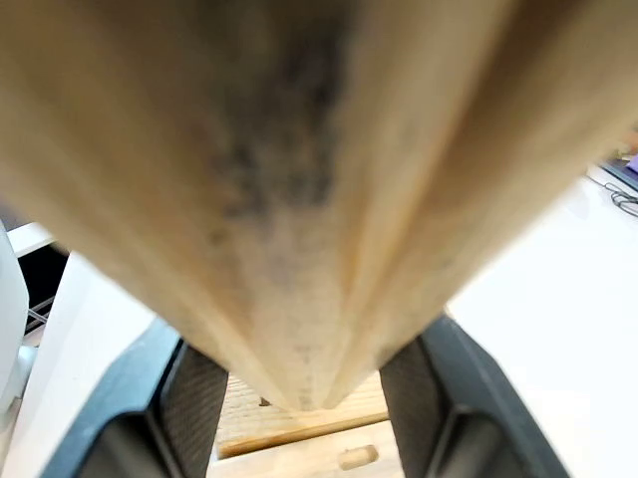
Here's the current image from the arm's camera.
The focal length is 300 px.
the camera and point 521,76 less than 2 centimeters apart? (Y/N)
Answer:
N
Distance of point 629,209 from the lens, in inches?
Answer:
25.3 inches, roughly.
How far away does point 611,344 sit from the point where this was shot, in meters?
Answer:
Close to 0.357 meters.
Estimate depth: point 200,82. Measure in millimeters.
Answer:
Close to 49 millimeters.
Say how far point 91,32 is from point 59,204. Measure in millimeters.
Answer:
30 millimeters or so.
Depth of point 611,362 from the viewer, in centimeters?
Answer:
Around 33.6 centimeters.
